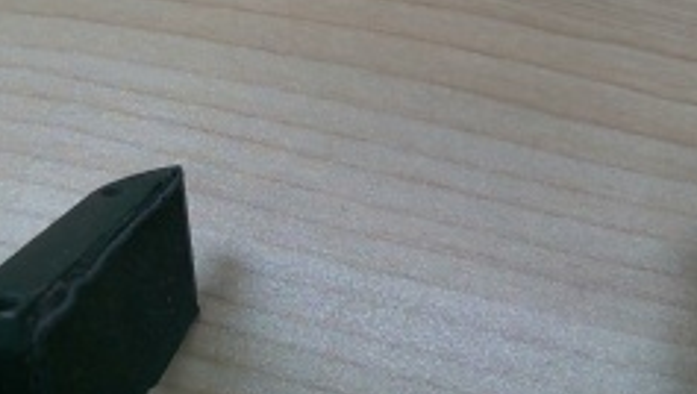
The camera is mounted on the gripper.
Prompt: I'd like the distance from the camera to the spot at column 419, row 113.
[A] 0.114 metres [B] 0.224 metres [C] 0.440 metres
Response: [A] 0.114 metres

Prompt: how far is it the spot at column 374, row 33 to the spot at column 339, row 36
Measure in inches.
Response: 0.3 inches

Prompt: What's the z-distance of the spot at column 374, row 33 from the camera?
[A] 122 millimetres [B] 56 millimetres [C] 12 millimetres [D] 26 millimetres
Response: [A] 122 millimetres

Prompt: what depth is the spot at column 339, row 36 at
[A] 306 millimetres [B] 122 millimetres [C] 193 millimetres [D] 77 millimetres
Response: [B] 122 millimetres

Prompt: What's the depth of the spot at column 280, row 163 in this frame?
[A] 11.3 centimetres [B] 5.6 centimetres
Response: [A] 11.3 centimetres

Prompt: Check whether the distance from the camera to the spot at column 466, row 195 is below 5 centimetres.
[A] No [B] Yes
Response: [A] No

